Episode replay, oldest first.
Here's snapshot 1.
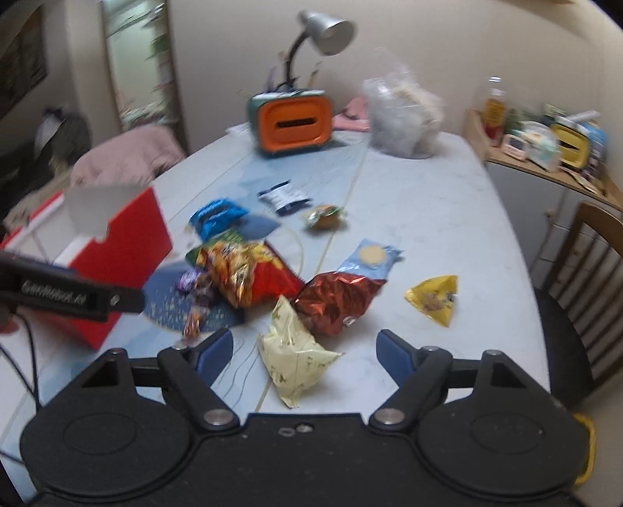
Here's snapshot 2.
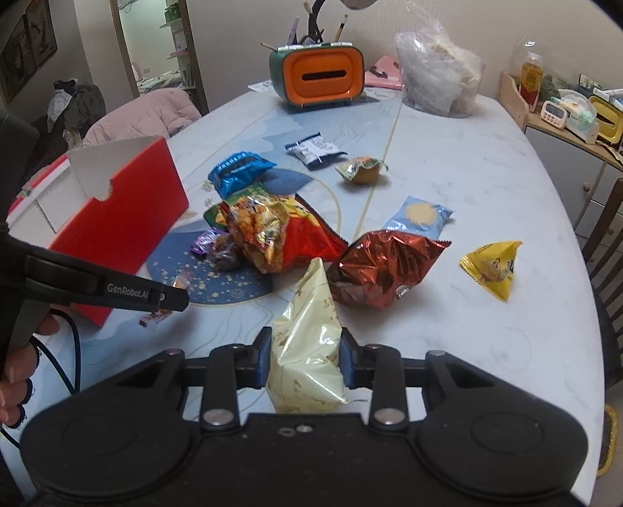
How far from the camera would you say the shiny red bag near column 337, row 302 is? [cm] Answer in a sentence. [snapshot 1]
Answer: The distance between the lens and the shiny red bag near column 337, row 302 is 26.5 centimeters.
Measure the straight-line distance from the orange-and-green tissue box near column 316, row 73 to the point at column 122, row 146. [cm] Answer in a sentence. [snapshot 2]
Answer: The segment joining the orange-and-green tissue box near column 316, row 73 and the point at column 122, row 146 has a length of 41.5 centimeters.
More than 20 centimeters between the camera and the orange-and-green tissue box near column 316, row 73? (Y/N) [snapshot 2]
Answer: Y
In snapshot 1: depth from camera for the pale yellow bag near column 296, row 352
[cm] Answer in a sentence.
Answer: Seen from the camera, the pale yellow bag near column 296, row 352 lies at a depth of 22.0 centimeters.
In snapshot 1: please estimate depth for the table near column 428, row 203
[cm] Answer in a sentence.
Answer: The z-distance from the camera to the table near column 428, row 203 is 48.6 centimeters.
